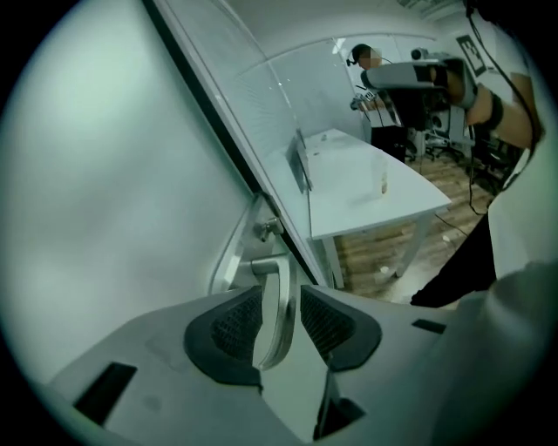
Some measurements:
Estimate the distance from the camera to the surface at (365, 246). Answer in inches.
41.2 in
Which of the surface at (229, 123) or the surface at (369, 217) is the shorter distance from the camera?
The surface at (229, 123)
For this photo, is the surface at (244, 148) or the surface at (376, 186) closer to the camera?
The surface at (244, 148)
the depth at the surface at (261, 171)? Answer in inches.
8.6 in
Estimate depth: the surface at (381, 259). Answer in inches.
35.8 in
